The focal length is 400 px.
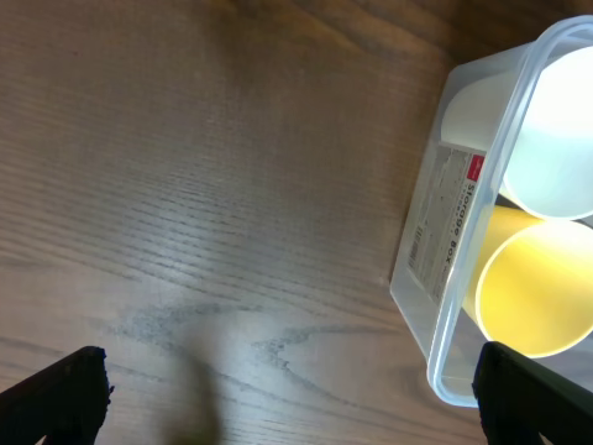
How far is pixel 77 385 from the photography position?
8.1 centimetres

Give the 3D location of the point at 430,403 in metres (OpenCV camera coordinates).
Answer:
(0.111, 0.150, 0.333)

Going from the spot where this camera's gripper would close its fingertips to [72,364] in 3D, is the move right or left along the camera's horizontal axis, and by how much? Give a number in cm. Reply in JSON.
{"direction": "left", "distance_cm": 4.2}

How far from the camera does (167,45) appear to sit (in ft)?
0.76

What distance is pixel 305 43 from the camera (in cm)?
24.0

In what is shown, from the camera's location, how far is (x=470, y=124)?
0.693 feet

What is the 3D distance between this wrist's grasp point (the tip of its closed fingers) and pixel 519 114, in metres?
0.15

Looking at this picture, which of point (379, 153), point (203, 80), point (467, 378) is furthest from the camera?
point (379, 153)

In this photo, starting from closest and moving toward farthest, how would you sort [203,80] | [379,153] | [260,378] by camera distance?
[203,80]
[379,153]
[260,378]

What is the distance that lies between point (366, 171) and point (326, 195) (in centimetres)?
3.1

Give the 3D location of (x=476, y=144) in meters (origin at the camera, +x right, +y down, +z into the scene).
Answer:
(0.086, -0.038, 0.195)

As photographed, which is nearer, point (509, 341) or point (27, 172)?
point (509, 341)

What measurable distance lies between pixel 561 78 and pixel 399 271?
147 millimetres

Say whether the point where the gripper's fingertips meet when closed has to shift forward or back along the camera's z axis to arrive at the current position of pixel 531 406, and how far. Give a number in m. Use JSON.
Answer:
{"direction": "back", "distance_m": 0.020}

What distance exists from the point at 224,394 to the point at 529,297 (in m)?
0.22

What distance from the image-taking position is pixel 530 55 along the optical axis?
0.546ft

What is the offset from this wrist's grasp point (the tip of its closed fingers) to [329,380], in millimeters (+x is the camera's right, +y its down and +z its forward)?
(29, 89, 219)

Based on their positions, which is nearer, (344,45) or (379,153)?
(344,45)

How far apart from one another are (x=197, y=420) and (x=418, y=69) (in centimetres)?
30.1

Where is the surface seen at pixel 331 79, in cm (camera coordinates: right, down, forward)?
(2.1, -8.8, 24.8)

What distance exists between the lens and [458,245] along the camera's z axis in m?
0.19

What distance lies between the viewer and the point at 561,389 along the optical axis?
0.07 metres

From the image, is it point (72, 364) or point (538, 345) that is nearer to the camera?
point (72, 364)

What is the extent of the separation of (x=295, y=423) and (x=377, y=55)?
0.28 metres

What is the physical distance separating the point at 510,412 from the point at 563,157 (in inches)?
6.15

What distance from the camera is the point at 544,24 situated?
0.831 feet

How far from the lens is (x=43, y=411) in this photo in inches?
2.76
